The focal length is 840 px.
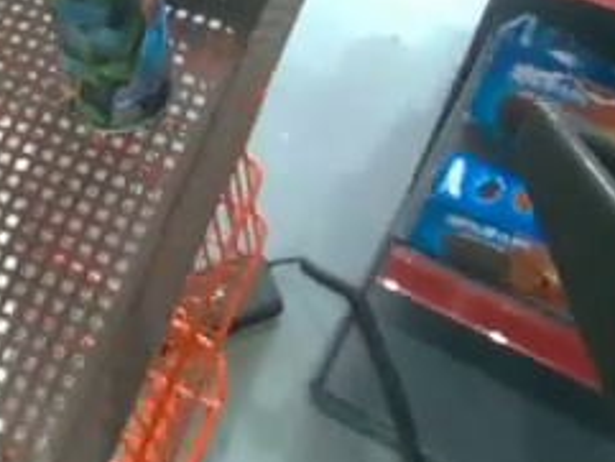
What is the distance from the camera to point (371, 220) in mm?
1273

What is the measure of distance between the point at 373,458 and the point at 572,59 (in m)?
0.61

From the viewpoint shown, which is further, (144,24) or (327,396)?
(327,396)

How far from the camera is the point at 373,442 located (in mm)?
1142

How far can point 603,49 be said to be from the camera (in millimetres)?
721

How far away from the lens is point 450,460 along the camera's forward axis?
106.4cm

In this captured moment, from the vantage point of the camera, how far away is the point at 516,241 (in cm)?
67.9

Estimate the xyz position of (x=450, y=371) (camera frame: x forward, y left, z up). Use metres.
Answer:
(1.100, -0.167, -0.168)

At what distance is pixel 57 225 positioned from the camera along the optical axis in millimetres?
424

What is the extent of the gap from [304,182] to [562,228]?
1.17 m

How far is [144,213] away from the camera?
42.9 cm

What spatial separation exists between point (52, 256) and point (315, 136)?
932 millimetres

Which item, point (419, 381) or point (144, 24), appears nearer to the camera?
point (144, 24)

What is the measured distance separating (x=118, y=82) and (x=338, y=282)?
0.80m

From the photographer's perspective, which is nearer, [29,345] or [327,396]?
[29,345]

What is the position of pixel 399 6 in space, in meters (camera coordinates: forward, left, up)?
(1.466, -0.151, 0.379)

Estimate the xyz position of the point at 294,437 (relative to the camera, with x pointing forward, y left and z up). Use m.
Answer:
(1.132, 0.020, -0.265)

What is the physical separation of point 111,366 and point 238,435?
81.5cm

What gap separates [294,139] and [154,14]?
3.083 feet

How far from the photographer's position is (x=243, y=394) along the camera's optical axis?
1148 mm

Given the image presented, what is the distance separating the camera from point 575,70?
713 mm
